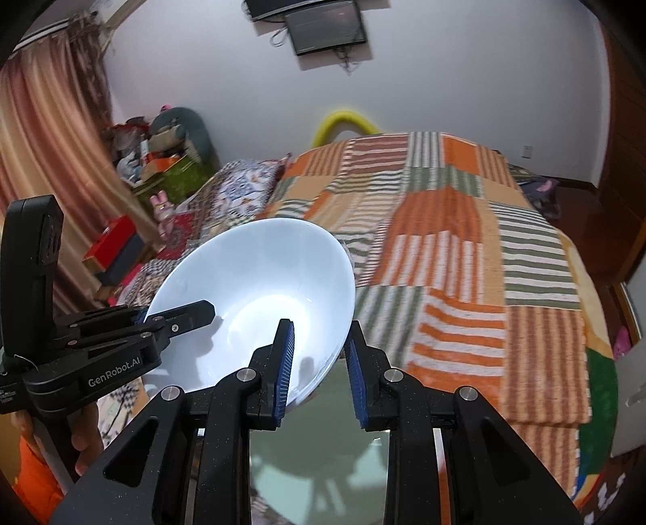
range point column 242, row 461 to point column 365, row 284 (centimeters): 31.0
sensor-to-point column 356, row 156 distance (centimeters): 70.1
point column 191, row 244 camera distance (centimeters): 82.0
